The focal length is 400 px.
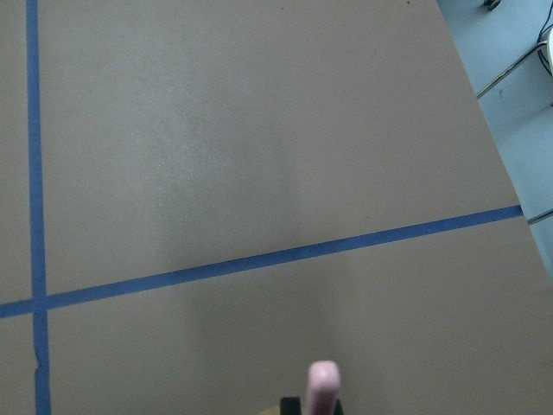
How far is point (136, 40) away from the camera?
0.368 metres

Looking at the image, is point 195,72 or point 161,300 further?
point 195,72

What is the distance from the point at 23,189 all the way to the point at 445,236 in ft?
1.131

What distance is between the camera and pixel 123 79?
354mm

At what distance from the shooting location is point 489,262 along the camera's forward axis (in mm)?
334

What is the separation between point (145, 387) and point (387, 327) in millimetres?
183

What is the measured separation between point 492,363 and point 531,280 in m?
0.079

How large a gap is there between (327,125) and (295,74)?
0.194 ft

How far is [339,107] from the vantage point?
366mm

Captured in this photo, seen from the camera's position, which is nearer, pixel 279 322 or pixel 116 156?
pixel 279 322

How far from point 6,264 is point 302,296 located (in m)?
0.223

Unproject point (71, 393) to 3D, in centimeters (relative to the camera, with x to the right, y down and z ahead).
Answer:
(-14.2, 12.9, 27.4)

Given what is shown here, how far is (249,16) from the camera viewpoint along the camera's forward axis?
1.273ft

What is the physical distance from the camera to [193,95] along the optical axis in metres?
0.356

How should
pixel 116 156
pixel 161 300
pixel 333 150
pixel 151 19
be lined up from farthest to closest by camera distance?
pixel 151 19 > pixel 333 150 > pixel 116 156 > pixel 161 300

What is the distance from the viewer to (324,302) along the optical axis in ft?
1.019

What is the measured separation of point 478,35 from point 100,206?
166.2cm

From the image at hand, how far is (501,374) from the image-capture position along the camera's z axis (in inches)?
12.06

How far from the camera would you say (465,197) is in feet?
1.150

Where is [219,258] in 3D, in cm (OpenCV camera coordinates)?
(-4.6, 4.1, 31.3)

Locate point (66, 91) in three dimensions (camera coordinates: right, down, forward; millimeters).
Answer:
(-182, -99, 344)

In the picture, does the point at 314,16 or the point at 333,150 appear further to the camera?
the point at 314,16

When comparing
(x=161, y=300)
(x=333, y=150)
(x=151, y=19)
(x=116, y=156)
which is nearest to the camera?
(x=161, y=300)
